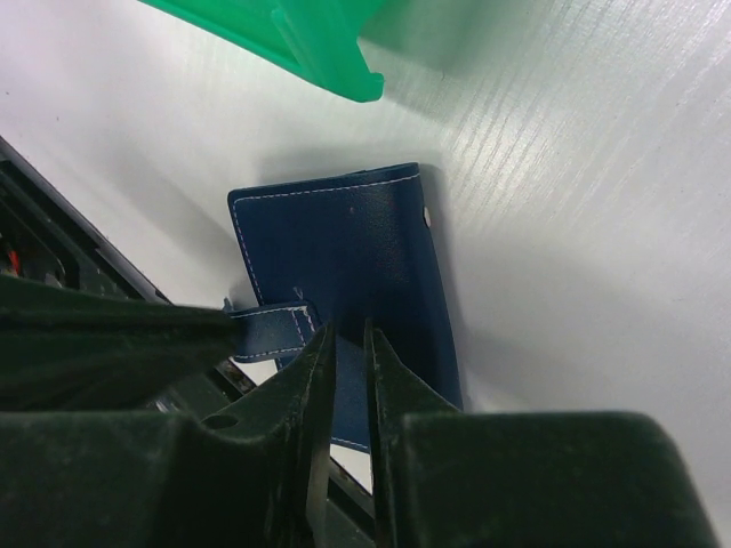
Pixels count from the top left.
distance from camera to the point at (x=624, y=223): 4 in
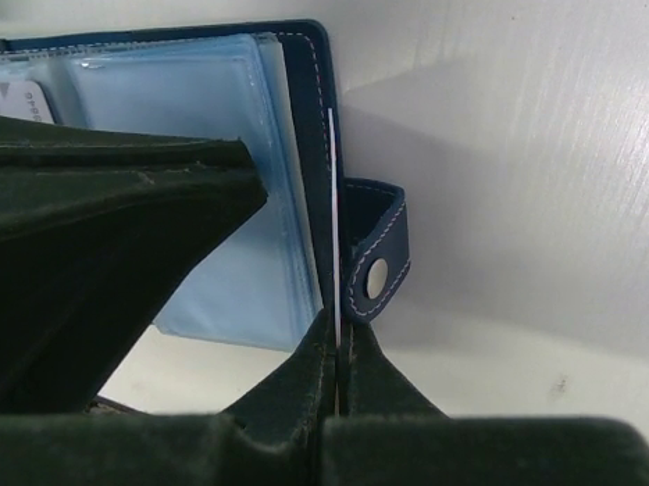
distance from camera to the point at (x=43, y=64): 7 in
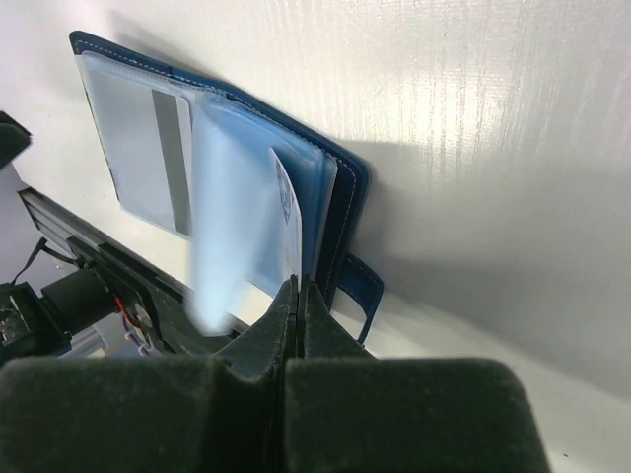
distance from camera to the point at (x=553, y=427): 5 in
